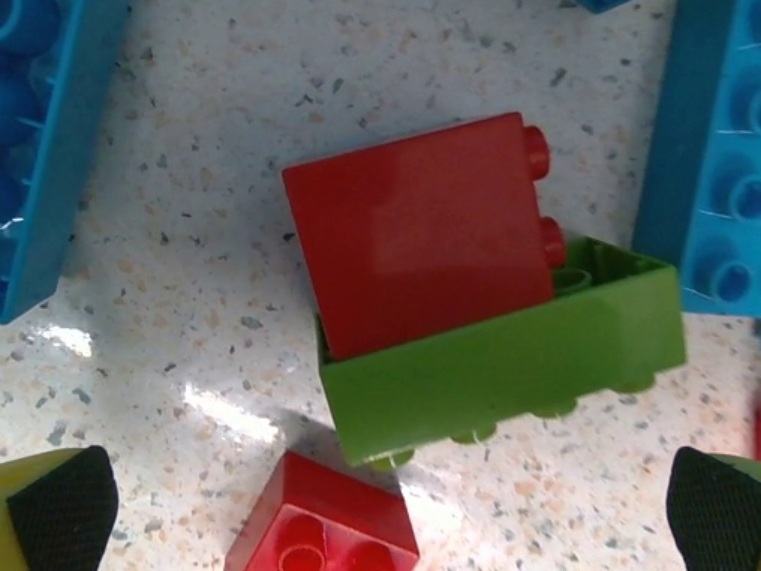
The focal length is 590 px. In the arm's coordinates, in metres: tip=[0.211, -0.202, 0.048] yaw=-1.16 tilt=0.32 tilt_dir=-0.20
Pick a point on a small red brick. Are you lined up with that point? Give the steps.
Small red brick: pixel (316, 546)
Spot straight below the gripper: (384, 459)
Offset right in the image ≈ -0.012 m
Offset up in the image ≈ -0.022 m
Image right, in the arm's axes = (cos(yaw), sin(yaw)) = (cos(-1.16), sin(-1.16)) = (0.399, -0.917)
Image up, in the arm's axes = (-sin(yaw), cos(yaw)) = (0.917, 0.399)
Move = offset right * image right + offset up * image up = -0.012 * (0.399, -0.917) + (-0.022) * (0.917, 0.399) = (-0.025, 0.002) m
New position = tip + move = (0.211, -0.202) + (-0.025, 0.002) = (0.186, -0.200) m
Distance to move = sqrt((-0.025)^2 + 0.002^2) = 0.025 m
Lined up (within 0.02 m)? 0.025 >= 0.02, so no
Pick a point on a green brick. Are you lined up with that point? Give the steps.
Green brick: pixel (504, 358)
Spot straight below the gripper: (384, 459)
Offset right in the image ≈ 0.020 m
Offset up in the image ≈ 0.018 m
Image right, in the arm's axes = (cos(yaw), sin(yaw)) = (cos(-1.16), sin(-1.16)) = (0.399, -0.917)
Image up, in the arm's axes = (-sin(yaw), cos(yaw)) = (0.917, 0.399)
Move = offset right * image right + offset up * image up = 0.020 * (0.399, -0.917) + 0.018 * (0.917, 0.399) = (0.024, -0.011) m
New position = tip + move = (0.211, -0.202) + (0.024, -0.011) = (0.235, -0.213) m
Distance to move = sqrt(0.024^2 + (-0.011)^2) = 0.026 m
Lined up (within 0.02 m)? 0.026 >= 0.02, so no
